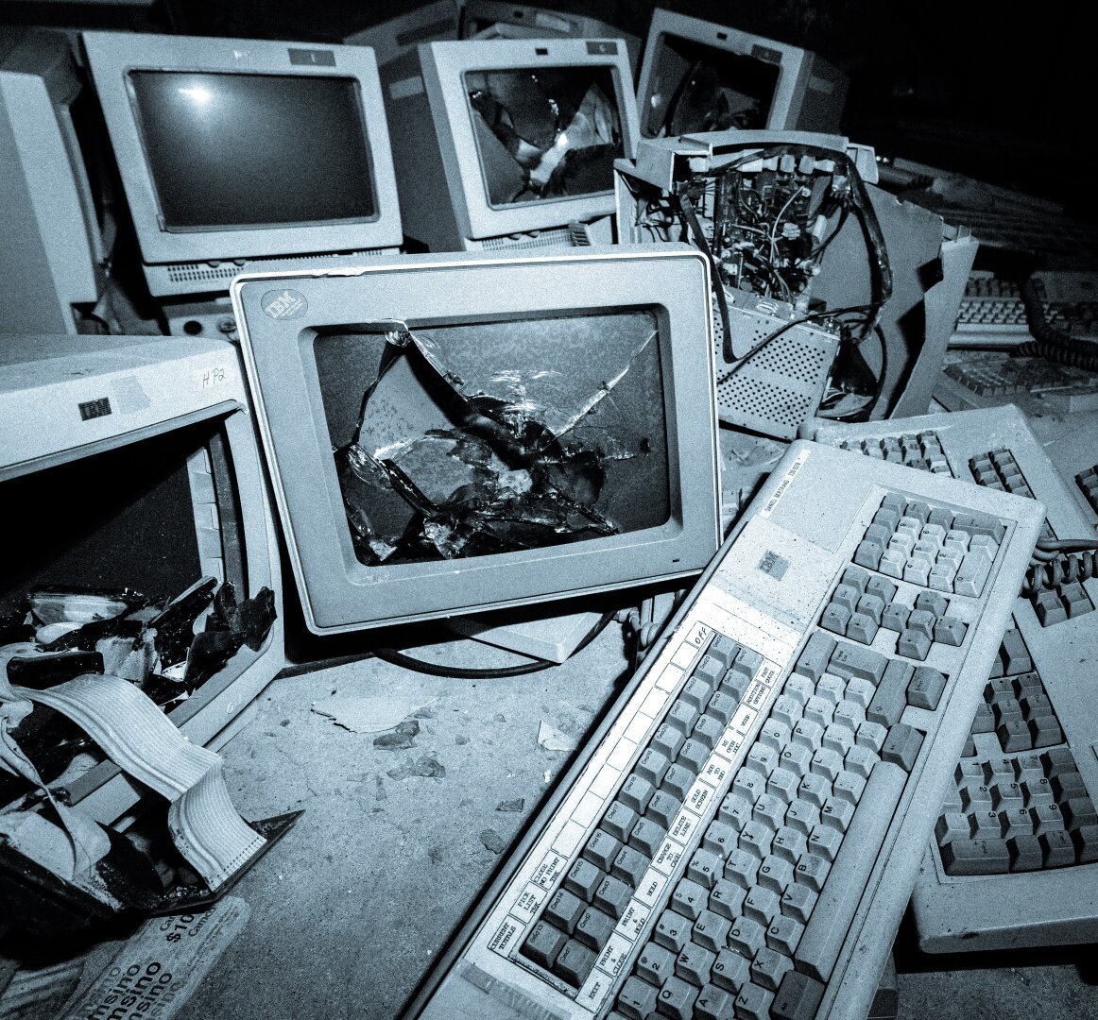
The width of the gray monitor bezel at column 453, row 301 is 305 mm.
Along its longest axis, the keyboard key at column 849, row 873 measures 130 mm.
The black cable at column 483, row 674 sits 680 mm from the camera.
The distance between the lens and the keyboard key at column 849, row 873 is 478 mm.
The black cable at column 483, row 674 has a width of 7 mm.
